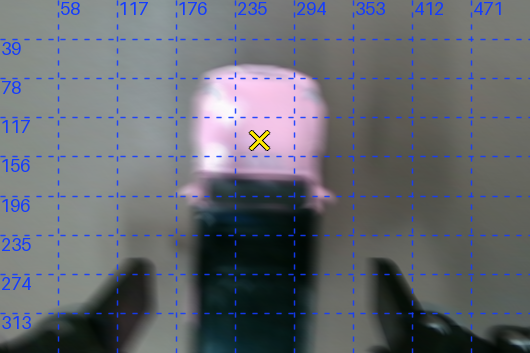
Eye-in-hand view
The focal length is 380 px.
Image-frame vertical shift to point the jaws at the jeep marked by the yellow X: up
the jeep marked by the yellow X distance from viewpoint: 146 mm
